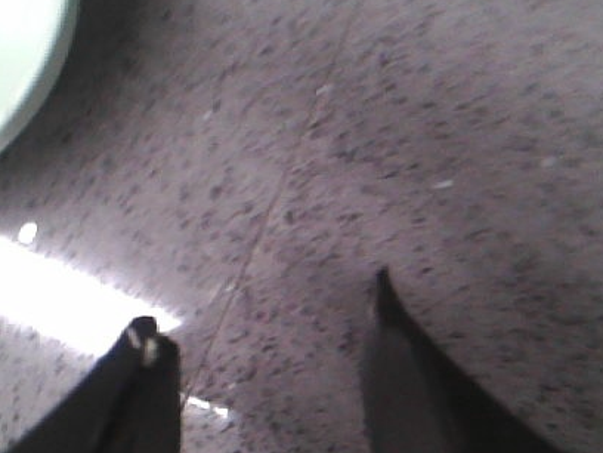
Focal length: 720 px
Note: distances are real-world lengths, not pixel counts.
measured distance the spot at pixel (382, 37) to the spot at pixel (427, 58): 0.014 m
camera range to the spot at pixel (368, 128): 0.203 m
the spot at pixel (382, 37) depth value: 0.204 m
